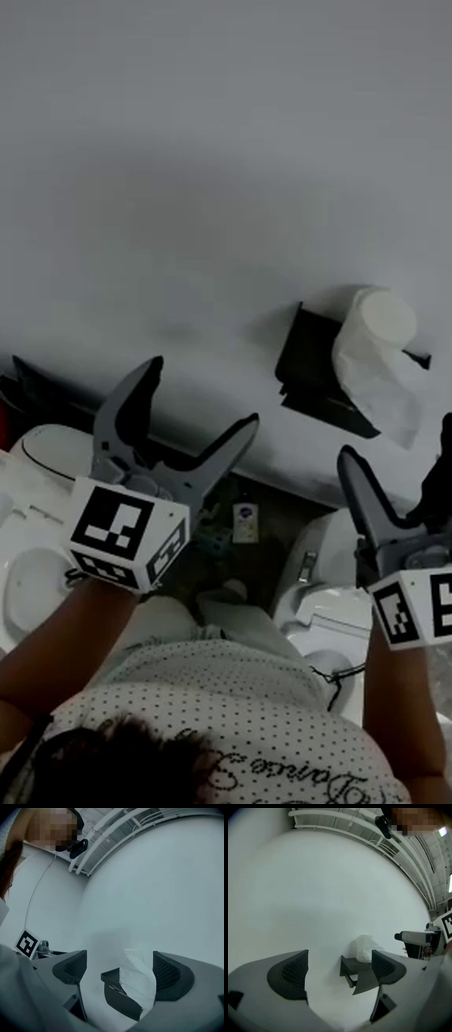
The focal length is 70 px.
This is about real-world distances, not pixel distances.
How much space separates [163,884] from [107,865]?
2.528 ft

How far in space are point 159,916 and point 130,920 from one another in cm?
10.7

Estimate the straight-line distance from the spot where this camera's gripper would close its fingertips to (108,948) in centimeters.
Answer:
22.2

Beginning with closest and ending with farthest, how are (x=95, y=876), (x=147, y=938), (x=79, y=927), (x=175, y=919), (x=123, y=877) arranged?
(x=175, y=919) → (x=147, y=938) → (x=123, y=877) → (x=79, y=927) → (x=95, y=876)

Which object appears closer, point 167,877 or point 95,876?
point 167,877

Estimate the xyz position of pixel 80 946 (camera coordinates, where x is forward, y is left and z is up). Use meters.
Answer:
(0.547, 0.287, -0.232)

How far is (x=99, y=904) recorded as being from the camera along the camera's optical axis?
48.3 cm

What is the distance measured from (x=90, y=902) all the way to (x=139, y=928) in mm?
538

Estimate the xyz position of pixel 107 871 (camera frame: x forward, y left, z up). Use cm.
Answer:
(58.7, 5.8, 49.8)

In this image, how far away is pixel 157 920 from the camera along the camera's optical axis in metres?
0.173

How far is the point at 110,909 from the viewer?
372 mm

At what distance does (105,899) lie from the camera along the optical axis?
43.5 cm

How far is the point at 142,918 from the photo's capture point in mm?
214

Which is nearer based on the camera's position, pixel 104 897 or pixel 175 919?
pixel 175 919

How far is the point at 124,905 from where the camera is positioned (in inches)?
11.52

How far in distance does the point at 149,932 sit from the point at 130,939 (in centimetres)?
7.5

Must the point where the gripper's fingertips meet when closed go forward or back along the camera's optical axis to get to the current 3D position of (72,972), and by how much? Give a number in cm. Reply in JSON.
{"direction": "back", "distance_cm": 5.5}

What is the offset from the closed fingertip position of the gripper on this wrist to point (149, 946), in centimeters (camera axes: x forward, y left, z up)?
(6.9, -11.0, -3.0)

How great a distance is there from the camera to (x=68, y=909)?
0.891 m

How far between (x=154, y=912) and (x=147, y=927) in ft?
0.179

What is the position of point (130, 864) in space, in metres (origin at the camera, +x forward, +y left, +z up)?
(0.348, -0.113, 0.364)

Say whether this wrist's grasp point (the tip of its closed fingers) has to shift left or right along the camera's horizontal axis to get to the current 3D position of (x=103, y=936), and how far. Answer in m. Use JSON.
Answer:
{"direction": "left", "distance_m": 0.046}

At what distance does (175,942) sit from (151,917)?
10.4cm

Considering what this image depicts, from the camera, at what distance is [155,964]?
0.064m

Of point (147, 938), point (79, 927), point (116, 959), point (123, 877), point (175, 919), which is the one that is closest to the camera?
point (175, 919)

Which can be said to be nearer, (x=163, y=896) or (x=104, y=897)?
(x=163, y=896)

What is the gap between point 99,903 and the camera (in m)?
0.484
